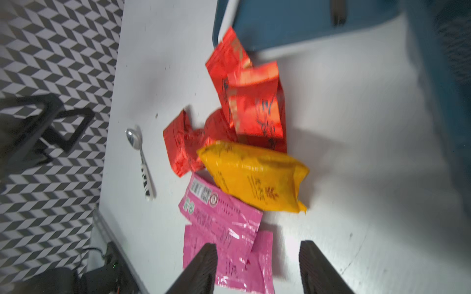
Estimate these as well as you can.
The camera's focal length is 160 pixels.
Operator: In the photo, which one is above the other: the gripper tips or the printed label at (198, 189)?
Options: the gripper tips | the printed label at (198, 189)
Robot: the printed label at (198, 189)
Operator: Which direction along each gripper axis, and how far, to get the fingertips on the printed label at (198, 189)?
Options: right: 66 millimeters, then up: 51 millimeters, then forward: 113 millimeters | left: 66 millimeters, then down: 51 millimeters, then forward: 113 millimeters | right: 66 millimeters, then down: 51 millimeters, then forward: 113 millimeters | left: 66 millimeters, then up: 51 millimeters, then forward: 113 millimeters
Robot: left: 66 millimeters, then down: 51 millimeters, then forward: 113 millimeters
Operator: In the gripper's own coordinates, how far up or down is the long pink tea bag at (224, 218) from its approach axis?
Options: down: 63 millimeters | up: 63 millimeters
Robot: down: 63 millimeters
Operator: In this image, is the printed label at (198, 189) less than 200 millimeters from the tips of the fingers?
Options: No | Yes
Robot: Yes
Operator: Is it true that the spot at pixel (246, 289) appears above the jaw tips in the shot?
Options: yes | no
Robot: no
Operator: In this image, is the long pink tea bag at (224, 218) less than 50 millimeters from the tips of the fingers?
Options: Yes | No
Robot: No
